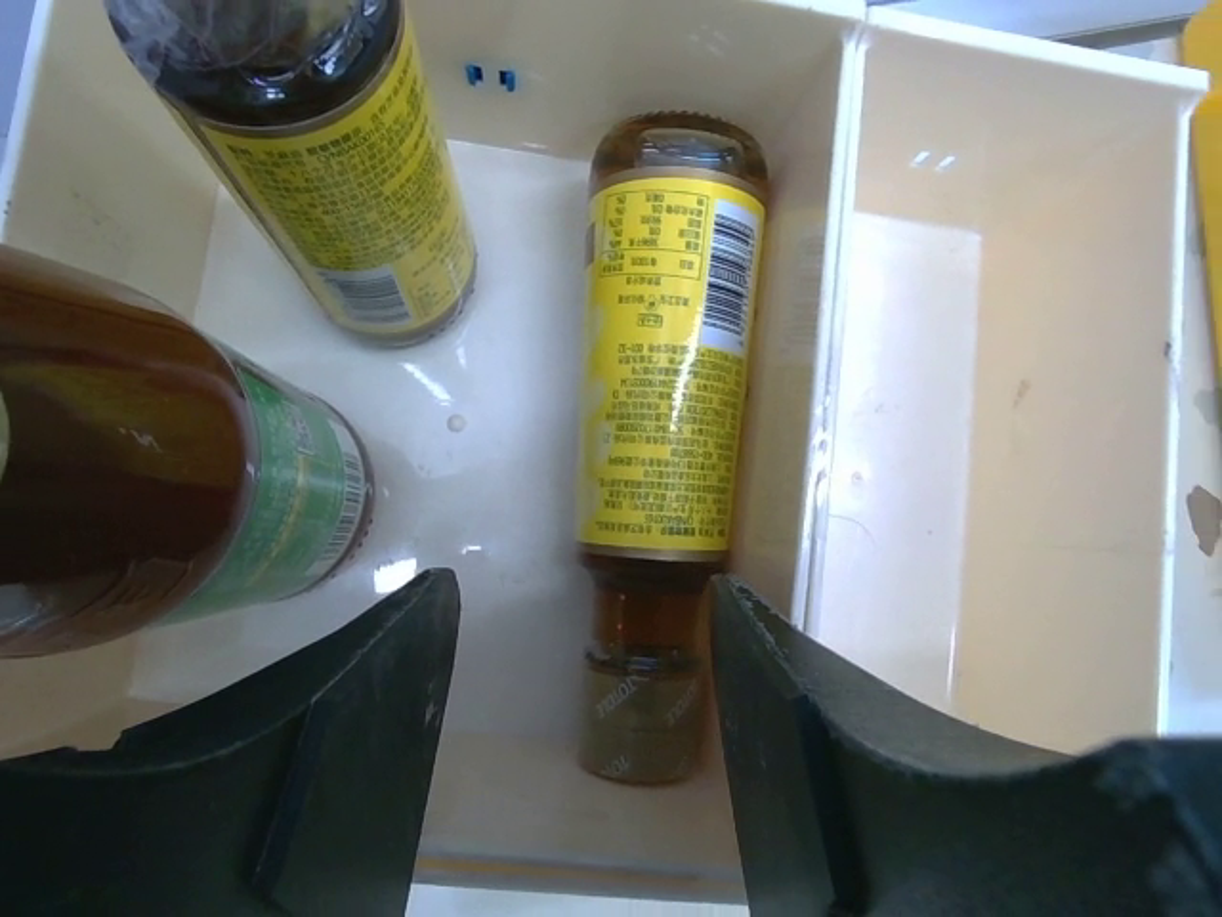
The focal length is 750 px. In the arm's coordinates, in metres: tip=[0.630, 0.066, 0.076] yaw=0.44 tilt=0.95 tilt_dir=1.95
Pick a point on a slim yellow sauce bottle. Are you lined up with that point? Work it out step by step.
Slim yellow sauce bottle: pixel (302, 94)
Going straight down, the gripper lands at: (574, 577)
Offset right in the image ≈ -0.039 m
Offset up in the image ≈ 0.067 m
Image right, in the arm's axes = (cos(yaw), sin(yaw)) = (cos(0.44), sin(0.44)) = (0.905, 0.426)
Image up, in the arm's axes = (-sin(yaw), cos(yaw)) = (-0.426, 0.905)
Move = offset right × image right + offset up × image up = -0.039 × (0.905, 0.426) + 0.067 × (-0.426, 0.905) = (-0.064, 0.044) m
Target = tip + move = (0.630, 0.066) + (-0.064, 0.044) = (0.566, 0.110) m
Distance to move = √((-0.064)² + 0.044²) = 0.078 m
Lined up (within 0.02 m)? 0.078 ≥ 0.02, so no
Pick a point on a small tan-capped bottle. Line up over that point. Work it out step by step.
Small tan-capped bottle: pixel (676, 180)
Going straight down, the gripper lands at: (574, 577)
Offset right in the image ≈ 0.020 m
Offset up in the image ≈ 0.087 m
Image right, in the arm's axes = (cos(yaw), sin(yaw)) = (cos(0.44), sin(0.44)) = (0.905, 0.426)
Image up, in the arm's axes = (-sin(yaw), cos(yaw)) = (-0.426, 0.905)
Move = offset right × image right + offset up × image up = 0.020 × (0.905, 0.426) + 0.087 × (-0.426, 0.905) = (-0.019, 0.087) m
Target = tip + move = (0.630, 0.066) + (-0.019, 0.087) = (0.611, 0.153) m
Distance to move = √((-0.019)² + 0.087²) = 0.089 m
Lined up already (within 0.02 m)? 0.089 ≥ 0.02, so no
